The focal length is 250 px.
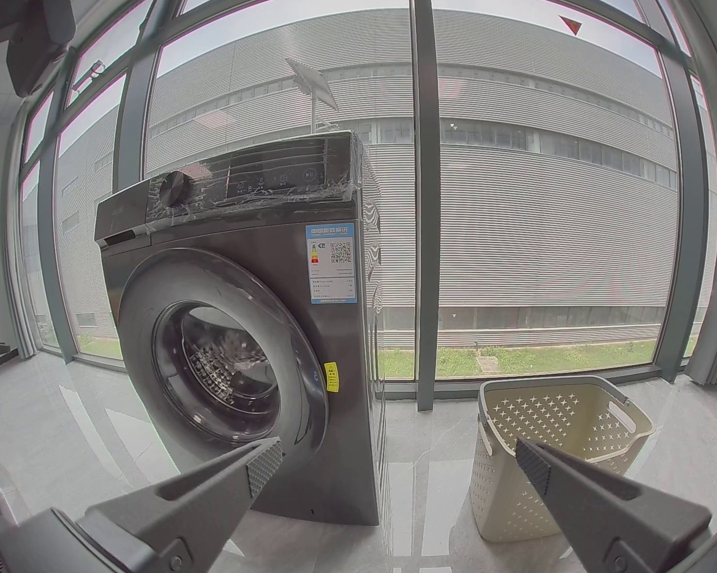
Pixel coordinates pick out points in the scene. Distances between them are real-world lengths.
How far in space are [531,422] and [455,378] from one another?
0.506 metres

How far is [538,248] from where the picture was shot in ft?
2.804

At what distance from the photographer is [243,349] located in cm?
44.5

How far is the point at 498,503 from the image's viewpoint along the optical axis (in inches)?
13.50

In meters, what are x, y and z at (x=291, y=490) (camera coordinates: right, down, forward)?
(-0.170, 0.461, 0.465)

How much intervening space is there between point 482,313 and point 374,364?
2.319 ft

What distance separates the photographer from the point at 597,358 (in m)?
0.902

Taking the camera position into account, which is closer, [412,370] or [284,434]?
[284,434]

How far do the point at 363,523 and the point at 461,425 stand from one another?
530 millimetres

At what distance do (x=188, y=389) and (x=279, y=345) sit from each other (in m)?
0.307

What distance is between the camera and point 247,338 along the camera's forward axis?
0.437 meters

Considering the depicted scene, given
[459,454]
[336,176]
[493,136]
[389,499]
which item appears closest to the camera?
[336,176]

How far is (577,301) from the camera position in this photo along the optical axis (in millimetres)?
869

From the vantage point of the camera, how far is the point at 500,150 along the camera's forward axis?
0.809 meters

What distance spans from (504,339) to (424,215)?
640 millimetres

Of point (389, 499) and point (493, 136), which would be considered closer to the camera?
point (389, 499)

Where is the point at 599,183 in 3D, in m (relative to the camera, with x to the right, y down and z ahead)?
(1.004, -0.480, 0.753)

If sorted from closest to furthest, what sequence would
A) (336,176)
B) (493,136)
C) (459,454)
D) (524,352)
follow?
1. (336,176)
2. (459,454)
3. (493,136)
4. (524,352)

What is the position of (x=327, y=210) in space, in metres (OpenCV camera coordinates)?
(-0.042, -0.100, 0.331)

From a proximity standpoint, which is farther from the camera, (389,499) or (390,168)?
(390,168)

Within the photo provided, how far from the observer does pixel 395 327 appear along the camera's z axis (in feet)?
3.259

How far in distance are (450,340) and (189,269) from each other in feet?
3.067

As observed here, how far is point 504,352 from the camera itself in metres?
0.970
